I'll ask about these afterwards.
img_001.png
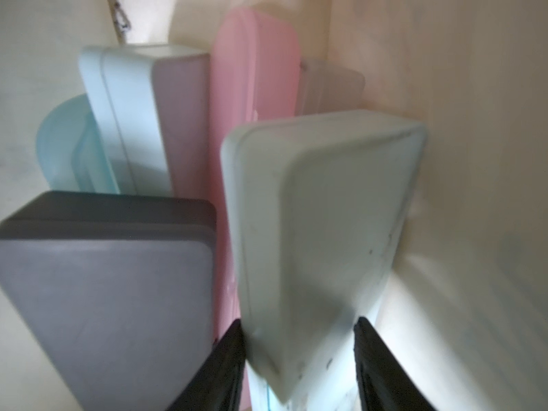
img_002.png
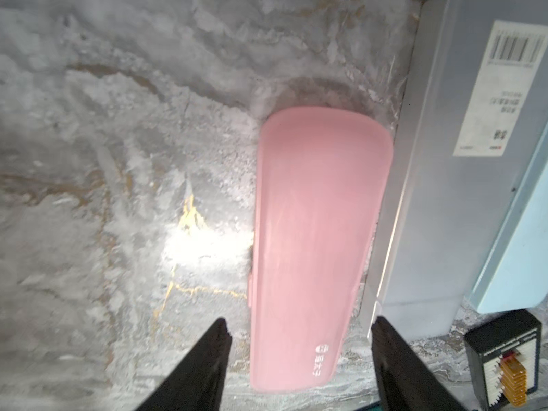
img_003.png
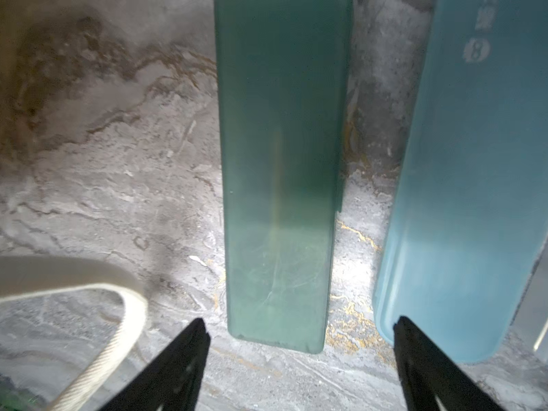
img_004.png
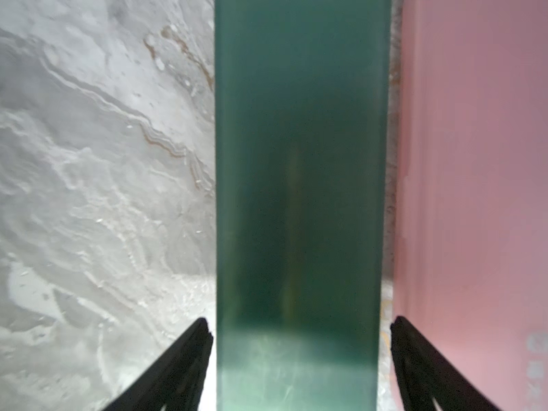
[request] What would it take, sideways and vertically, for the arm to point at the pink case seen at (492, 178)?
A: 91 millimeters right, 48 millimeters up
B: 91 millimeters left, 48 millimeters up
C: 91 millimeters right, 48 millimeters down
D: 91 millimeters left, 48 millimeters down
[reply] A
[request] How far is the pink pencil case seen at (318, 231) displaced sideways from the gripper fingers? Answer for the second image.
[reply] 7 millimeters right
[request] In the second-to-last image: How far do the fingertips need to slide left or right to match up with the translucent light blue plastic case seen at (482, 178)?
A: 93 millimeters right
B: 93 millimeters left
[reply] A
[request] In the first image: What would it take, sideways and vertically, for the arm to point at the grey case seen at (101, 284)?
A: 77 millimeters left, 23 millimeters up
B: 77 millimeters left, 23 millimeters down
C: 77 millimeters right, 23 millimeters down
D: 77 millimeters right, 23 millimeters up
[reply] A
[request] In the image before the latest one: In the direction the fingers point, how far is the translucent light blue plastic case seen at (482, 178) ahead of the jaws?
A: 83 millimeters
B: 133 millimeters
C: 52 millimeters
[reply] C
